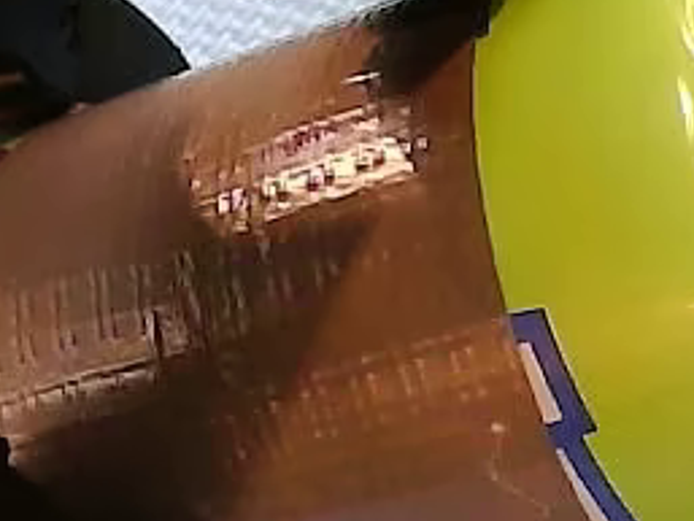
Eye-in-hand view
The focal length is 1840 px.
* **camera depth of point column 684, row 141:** 5 inches
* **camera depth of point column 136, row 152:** 6 inches
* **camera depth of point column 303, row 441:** 6 inches
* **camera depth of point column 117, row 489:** 6 inches
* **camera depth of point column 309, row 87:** 6 inches
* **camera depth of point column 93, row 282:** 6 inches
